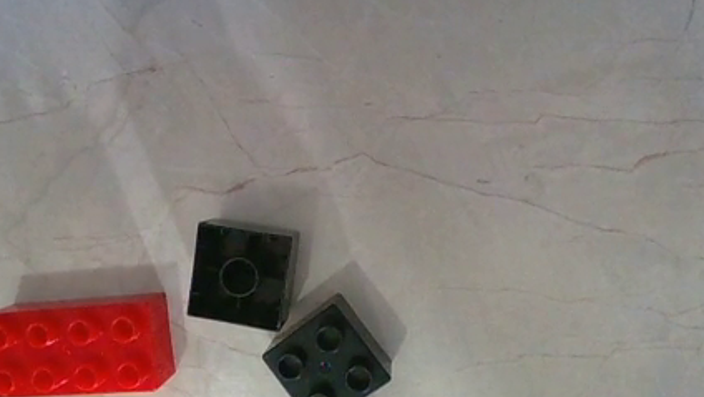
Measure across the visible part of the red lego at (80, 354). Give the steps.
Actual span ≈ 3.2 cm
Opposite edges: (76, 301), (84, 393)
Apparent span = sqrt((84 - 76)^2 + (393 - 301)^2) = 92 px
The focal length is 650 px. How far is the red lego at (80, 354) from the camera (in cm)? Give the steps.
Distance = focal length * actual span / apparent span = 650 * 3.2 / 92 = 22.6 cm
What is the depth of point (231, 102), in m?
0.24
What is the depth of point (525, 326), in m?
0.22
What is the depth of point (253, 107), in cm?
23.5
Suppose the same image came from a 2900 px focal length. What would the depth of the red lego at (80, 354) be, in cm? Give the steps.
Distance = focal length * actual span / apparent span = 2900 * 3.2 / 92 = 100.9 cm
